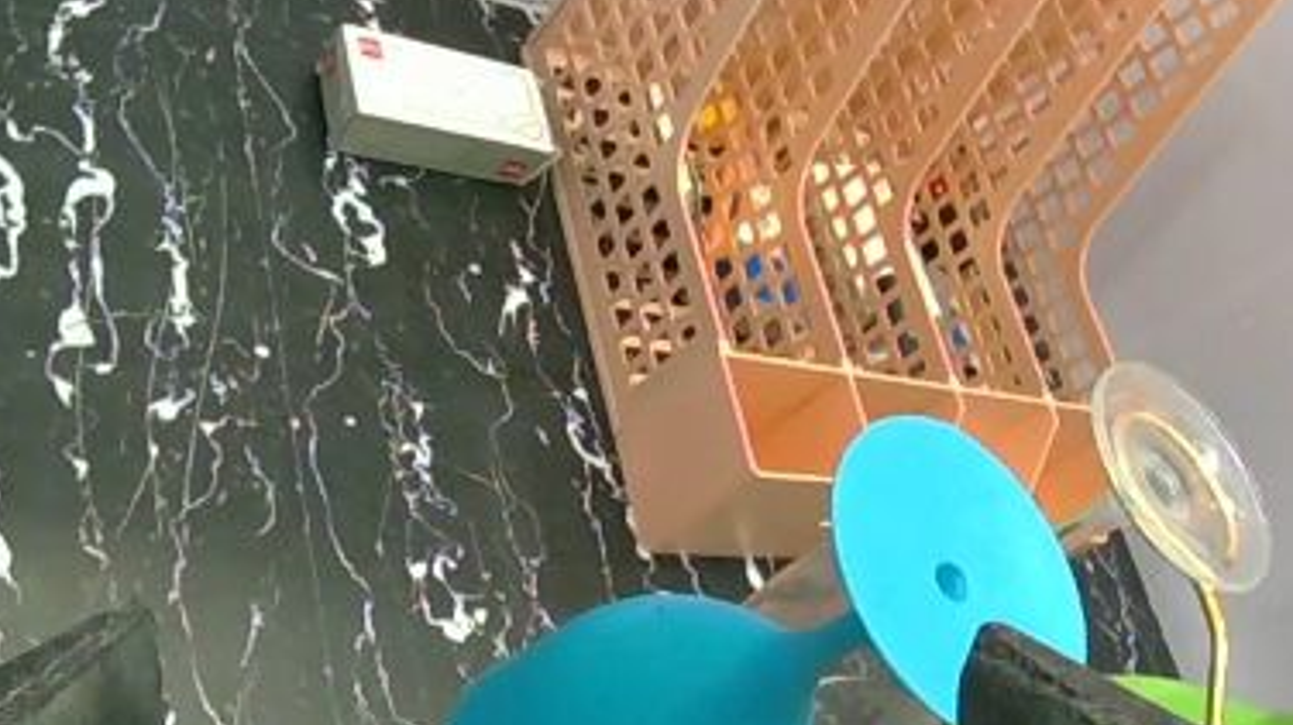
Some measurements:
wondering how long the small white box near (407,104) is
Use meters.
Best guess, 0.118 m.
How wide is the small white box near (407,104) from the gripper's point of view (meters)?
About 0.061 m across.
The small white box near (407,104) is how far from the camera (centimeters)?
65.7 cm, roughly.
